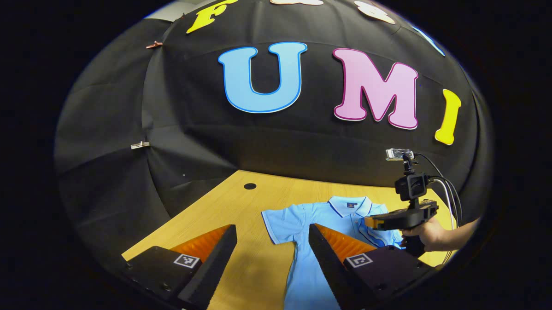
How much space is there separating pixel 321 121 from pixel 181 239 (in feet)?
1.986

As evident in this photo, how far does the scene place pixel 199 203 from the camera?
1.520 ft

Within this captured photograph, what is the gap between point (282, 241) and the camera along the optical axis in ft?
1.041

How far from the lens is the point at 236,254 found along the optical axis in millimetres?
273

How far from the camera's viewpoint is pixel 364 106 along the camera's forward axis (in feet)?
1.309

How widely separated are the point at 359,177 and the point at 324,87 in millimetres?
431

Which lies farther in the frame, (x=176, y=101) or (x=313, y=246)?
(x=176, y=101)

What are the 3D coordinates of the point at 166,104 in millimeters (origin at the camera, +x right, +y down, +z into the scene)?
(-523, -287, 523)

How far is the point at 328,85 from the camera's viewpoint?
401mm

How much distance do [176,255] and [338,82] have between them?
1.778ft

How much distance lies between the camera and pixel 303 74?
0.401 meters

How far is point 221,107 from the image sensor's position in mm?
521

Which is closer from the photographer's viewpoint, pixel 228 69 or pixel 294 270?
pixel 294 270

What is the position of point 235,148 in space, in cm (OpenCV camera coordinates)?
(-17.7, -3.4, 62.3)

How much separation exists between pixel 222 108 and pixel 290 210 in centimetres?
49.0

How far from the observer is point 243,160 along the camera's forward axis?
25.94 inches

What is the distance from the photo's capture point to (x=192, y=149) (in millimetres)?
624

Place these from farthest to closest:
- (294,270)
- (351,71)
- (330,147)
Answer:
(330,147)
(351,71)
(294,270)

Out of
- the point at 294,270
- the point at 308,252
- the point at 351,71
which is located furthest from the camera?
the point at 351,71

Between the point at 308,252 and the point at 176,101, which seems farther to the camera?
the point at 176,101

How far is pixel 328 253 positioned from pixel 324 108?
1.510 ft

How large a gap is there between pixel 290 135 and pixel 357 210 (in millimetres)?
392

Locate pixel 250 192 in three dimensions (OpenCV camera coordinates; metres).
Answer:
(-0.099, 0.168, 0.550)
